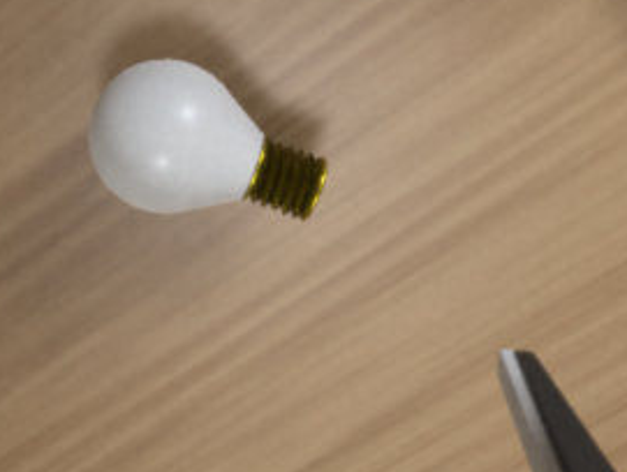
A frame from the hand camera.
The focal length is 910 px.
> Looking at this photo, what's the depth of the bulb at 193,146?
approx. 20.1 cm
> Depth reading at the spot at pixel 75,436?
approx. 27.6 cm
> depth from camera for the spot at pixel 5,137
approx. 23.4 cm
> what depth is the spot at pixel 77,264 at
approx. 25.1 cm
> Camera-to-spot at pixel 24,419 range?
approx. 27.3 cm
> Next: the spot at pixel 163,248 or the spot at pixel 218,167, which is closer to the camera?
the spot at pixel 218,167
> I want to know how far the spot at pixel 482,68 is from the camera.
approx. 23.1 cm
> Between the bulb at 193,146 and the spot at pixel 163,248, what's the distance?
approx. 5.6 cm
